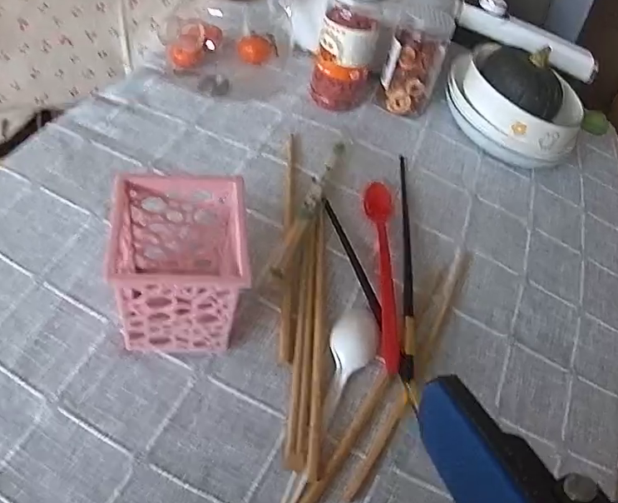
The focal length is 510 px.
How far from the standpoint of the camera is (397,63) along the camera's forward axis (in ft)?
1.687

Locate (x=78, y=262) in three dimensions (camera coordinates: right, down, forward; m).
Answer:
(-0.170, 0.009, 0.353)

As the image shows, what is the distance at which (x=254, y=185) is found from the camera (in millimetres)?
441

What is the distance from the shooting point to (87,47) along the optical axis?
1.989 ft

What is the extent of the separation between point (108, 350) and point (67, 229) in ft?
0.368

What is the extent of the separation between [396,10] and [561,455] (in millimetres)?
433

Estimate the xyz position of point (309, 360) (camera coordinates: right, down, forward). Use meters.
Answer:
(0.001, 0.074, 0.345)

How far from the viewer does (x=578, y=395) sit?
0.384 m

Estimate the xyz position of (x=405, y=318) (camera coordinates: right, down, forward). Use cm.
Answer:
(7.3, 4.9, 37.7)

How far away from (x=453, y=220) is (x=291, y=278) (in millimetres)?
181

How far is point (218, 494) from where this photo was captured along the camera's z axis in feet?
0.929

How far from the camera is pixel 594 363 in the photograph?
1.334 ft

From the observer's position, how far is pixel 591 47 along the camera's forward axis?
76.9cm

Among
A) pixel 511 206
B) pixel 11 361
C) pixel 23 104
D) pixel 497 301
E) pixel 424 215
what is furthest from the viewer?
pixel 23 104

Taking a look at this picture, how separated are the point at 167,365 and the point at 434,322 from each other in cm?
20.5

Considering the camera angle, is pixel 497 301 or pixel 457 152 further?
pixel 457 152

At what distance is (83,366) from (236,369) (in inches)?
4.05

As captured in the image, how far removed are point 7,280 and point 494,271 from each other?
40.7 cm

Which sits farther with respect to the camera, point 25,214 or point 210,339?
point 25,214

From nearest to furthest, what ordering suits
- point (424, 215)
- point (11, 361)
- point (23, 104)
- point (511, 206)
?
1. point (11, 361)
2. point (424, 215)
3. point (511, 206)
4. point (23, 104)

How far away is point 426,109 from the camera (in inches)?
22.59

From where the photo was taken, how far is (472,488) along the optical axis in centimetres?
9.0

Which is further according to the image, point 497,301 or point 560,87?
point 560,87
